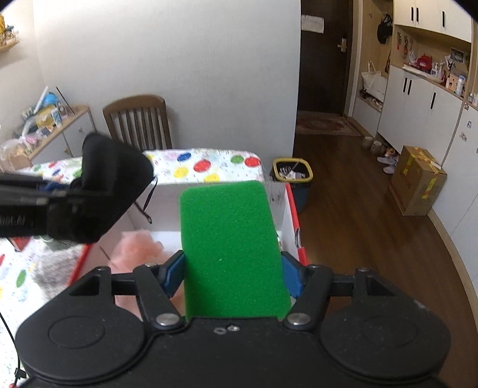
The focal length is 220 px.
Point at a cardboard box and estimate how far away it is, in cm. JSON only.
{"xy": [418, 182], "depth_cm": 115.3}
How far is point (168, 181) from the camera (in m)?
0.511
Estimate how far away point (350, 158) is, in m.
1.927
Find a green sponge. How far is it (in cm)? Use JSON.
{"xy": [230, 248], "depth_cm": 13.8}
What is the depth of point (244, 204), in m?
0.154
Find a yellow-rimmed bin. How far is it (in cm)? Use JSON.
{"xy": [293, 175], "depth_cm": 133.0}
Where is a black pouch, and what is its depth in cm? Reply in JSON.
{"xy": [111, 182], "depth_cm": 15.2}
